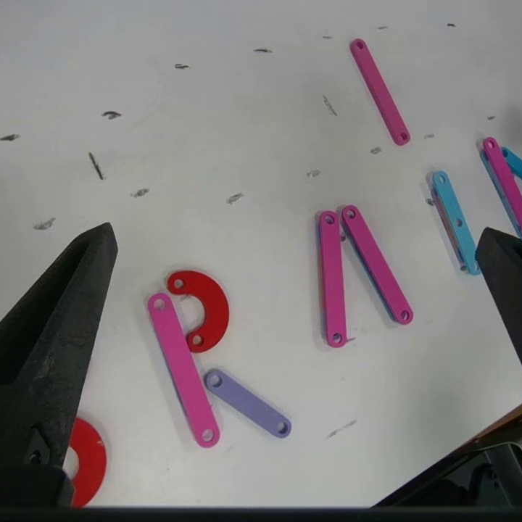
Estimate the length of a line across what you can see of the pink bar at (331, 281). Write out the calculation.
True size ≈ 13.1 cm
Edges: (327, 211), (336, 347)
Size in pixels = √((336 - 327)² + (347 - 211)²) = 136 px
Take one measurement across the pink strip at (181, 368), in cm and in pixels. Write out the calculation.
True size ≈ 13.1 cm
Edges: (155, 294), (210, 446)
Size in pixels = √((210 - 155)² + (446 - 294)²) = 162 px
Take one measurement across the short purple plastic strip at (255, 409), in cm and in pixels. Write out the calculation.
True size ≈ 9.0 cm
Edges: (205, 374), (289, 433)
Size in pixels = √((289 - 205)² + (433 - 374)²) = 103 px
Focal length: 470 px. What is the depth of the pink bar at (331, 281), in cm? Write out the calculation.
Depth = focal length · true size / size in pixels = 470 · 13.1 / 136 = 45.3 cm
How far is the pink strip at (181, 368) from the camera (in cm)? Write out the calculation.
Depth = focal length · true size / size in pixels = 470 · 13.1 / 162 = 38.0 cm
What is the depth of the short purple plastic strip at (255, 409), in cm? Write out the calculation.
Depth = focal length · true size / size in pixels = 470 · 9.0 / 103 = 41.1 cm
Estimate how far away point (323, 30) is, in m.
0.514
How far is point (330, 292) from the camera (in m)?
0.437
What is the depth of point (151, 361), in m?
0.383
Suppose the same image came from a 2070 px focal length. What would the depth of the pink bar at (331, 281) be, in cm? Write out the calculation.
Depth = focal length · true size / size in pixels = 2070 · 13.1 / 136 = 199.4 cm
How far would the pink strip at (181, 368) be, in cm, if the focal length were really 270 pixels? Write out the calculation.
Depth = focal length · true size / size in pixels = 270 · 13.1 / 162 = 21.8 cm
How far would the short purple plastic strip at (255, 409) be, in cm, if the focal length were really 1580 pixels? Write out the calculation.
Depth = focal length · true size / size in pixels = 1580 · 9.0 / 103 = 138.1 cm
